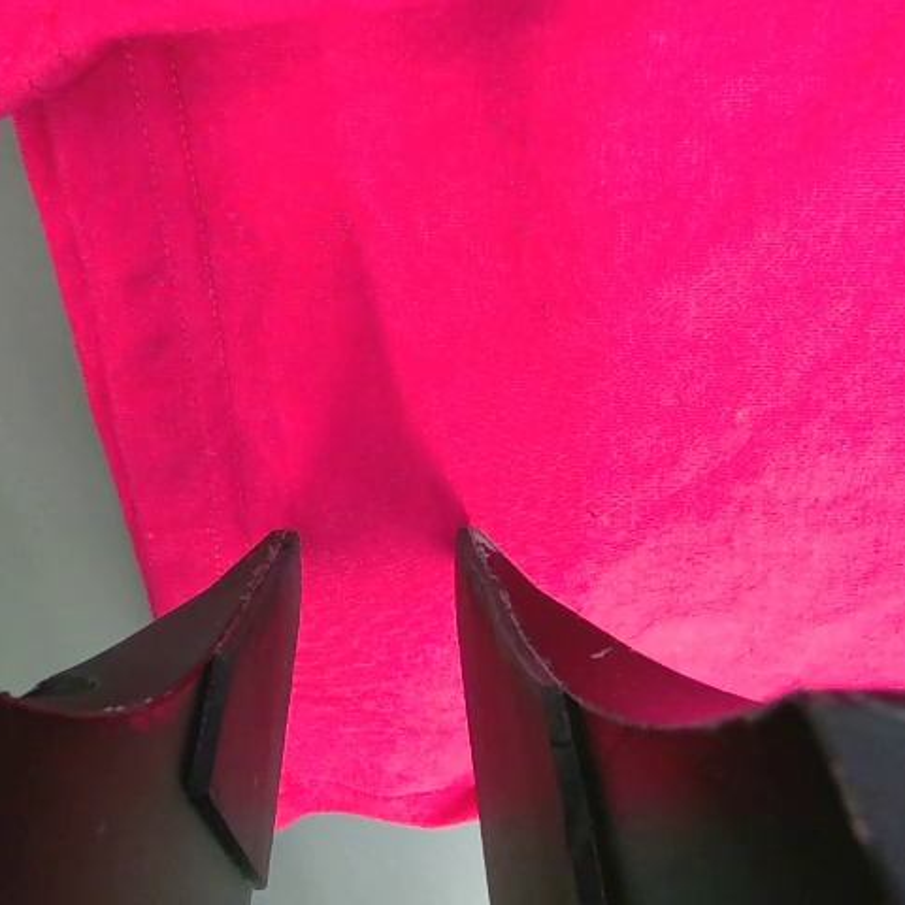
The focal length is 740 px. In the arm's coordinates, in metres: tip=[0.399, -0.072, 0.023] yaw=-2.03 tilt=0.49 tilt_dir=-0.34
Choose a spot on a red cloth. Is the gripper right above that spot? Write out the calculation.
Red cloth: at (549, 283)
Where the gripper would land: (375, 540)
Offset right in the image ~ 0.031 m
Offset up in the image ~ 0.052 m
Image right, in the arm's axes = (cos(yaw), sin(yaw)) = (cos(-2.03), sin(-2.03)) = (-0.443, -0.896)
Image up, in the arm's axes = (-sin(yaw), cos(yaw)) = (0.896, -0.443)
Move = offset right * image right + offset up * image up = 0.031 * (-0.443, -0.896) + 0.052 * (0.896, -0.443) = (0.033, -0.051) m
Target = tip + move = (0.399, -0.072) + (0.033, -0.051) = (0.432, -0.123) m
Distance to move = sqrt(0.033**2 + (-0.051)**2) = 0.061 m
Lined up (within 0.02 m)? 0.061 >= 0.02, so no
